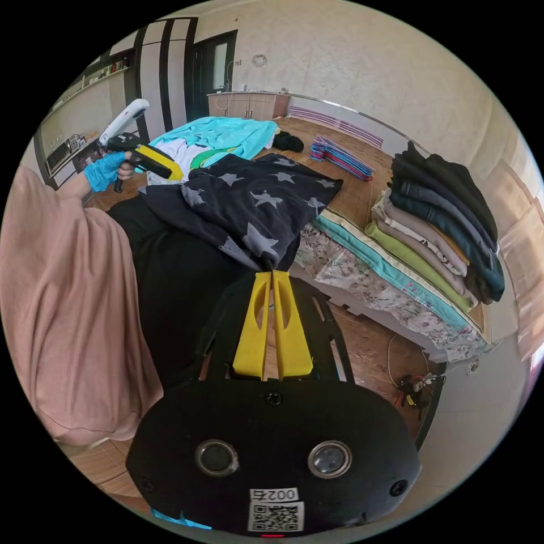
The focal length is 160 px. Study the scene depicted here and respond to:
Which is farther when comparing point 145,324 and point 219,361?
point 145,324

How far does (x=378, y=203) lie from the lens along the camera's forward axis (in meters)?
0.50

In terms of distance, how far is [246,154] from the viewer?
23.37 inches

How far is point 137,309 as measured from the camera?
0.504 feet

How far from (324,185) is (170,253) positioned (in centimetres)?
56.7

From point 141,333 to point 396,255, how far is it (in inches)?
27.26

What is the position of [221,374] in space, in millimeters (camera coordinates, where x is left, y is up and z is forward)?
(22, -40, 56)

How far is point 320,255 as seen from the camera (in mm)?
622

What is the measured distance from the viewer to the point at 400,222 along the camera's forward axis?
0.39 meters

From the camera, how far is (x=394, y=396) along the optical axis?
28.50 inches

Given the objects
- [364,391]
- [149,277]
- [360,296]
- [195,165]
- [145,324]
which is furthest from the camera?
[360,296]

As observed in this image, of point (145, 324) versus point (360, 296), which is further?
point (360, 296)

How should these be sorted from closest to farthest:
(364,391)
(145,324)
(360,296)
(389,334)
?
(364,391), (145,324), (360,296), (389,334)

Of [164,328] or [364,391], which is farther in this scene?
[164,328]

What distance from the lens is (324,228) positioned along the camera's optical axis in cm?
51.2

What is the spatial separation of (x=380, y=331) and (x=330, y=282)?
671 millimetres

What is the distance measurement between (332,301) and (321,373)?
0.99m

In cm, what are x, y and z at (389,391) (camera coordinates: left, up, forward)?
(-80.3, -80.7, 74.1)

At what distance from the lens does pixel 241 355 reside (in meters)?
0.06

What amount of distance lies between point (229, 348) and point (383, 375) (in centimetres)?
124.8

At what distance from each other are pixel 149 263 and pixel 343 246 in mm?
546

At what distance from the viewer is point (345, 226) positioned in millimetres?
481

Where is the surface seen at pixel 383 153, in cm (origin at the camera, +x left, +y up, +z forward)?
(-145.3, 160.1, 141.7)
